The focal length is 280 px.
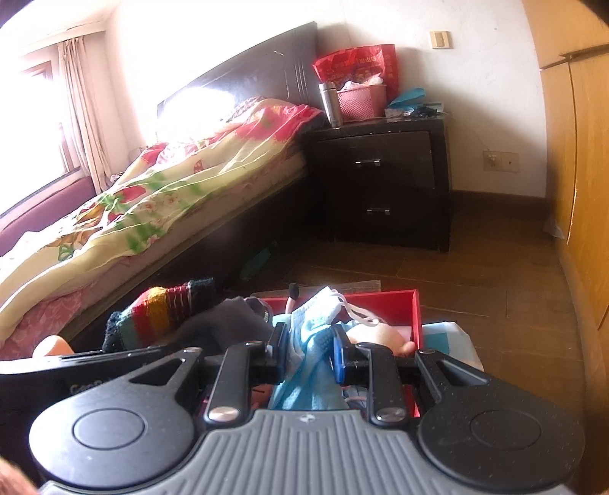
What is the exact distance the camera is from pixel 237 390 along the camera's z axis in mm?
65

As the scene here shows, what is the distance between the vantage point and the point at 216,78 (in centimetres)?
136.7

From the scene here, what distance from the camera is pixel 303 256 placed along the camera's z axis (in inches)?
45.46

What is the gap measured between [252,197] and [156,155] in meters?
0.98

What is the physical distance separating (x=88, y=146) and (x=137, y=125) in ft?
1.82

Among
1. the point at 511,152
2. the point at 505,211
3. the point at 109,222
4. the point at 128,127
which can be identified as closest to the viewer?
the point at 109,222

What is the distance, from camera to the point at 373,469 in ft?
0.13

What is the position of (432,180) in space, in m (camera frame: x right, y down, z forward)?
(0.401, -0.265, 0.816)

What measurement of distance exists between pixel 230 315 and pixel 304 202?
37.33 inches

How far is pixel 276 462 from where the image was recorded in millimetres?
42

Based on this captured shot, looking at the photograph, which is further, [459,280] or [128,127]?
[128,127]

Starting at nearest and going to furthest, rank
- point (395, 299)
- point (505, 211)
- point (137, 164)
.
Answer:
1. point (395, 299)
2. point (505, 211)
3. point (137, 164)

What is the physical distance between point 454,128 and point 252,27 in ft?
3.91

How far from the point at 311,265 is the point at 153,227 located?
2.047ft

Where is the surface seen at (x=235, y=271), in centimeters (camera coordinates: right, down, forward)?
(-21.8, 2.2, 84.3)

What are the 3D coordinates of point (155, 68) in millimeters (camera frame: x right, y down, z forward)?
(-1237, -1594, 1653)

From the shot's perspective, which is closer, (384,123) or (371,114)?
(384,123)

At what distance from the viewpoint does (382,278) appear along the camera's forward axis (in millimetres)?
911

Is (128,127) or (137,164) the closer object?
(137,164)

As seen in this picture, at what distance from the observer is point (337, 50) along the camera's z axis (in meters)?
1.03

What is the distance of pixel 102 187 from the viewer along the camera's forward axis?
2.17m

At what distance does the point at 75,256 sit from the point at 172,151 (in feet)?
3.56

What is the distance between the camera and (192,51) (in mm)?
1414
